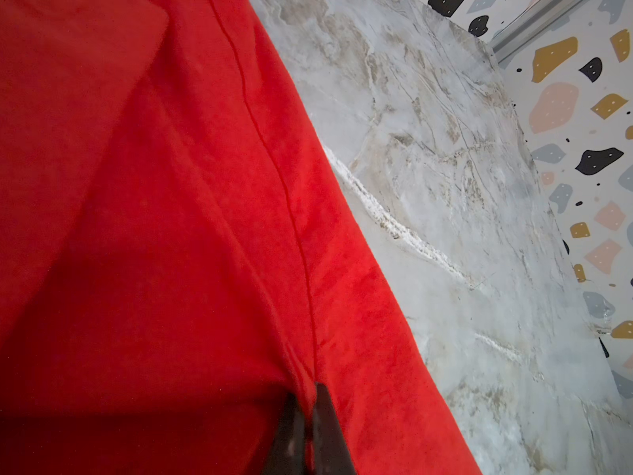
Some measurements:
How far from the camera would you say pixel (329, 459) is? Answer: 2.4 inches
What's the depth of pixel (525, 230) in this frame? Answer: 11.3 inches
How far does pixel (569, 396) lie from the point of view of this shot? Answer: 9.6 inches
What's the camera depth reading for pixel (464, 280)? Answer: 7.4 inches
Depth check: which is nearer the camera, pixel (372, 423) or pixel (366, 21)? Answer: pixel (372, 423)
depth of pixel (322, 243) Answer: 4.4 inches
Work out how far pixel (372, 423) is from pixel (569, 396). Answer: 10.4 inches
